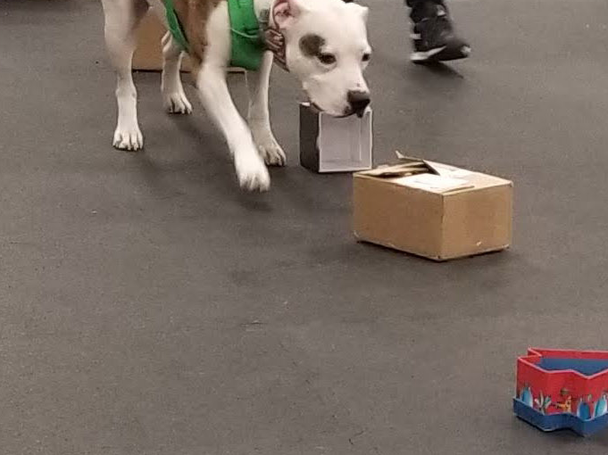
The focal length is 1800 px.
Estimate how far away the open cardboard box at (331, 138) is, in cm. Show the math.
Opposite edges: (299, 138), (373, 138)
Actual size ≈ 14.0 cm
Size in the image = 373 − 299 = 74 px
Distance from the camera = focal length × actual size ÷ size in the image = 1800 × 14.0 ÷ 74 = 340.5 cm
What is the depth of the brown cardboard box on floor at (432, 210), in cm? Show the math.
Opposite edges: (352, 198), (512, 225)
Actual size ≈ 26.6 cm
Size in the image = √((512 − 352)² + (225 − 198)²) = 162 px
Distance from the camera = focal length × actual size ÷ size in the image = 1800 × 26.6 ÷ 162 = 295.6 cm
